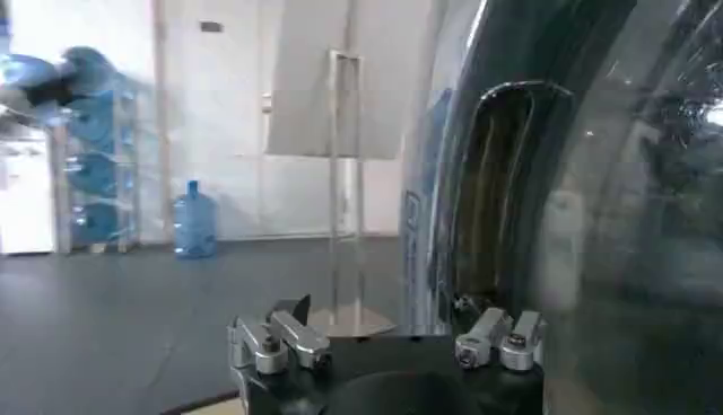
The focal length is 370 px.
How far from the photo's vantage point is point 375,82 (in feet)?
4.82

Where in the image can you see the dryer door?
(589,169)

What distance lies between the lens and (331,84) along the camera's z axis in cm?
135.4

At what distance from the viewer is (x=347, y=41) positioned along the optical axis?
1344 millimetres

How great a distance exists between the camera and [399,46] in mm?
1470

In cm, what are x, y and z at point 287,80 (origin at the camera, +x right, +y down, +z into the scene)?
(-26.7, -46.1, 128.0)

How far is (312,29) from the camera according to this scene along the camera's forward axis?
1259 mm

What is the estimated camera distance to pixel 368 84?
4.774 ft

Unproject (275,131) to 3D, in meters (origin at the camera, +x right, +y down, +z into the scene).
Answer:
(-0.320, -0.293, 1.323)

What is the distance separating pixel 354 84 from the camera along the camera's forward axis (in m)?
1.41

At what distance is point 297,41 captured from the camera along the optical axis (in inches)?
49.12
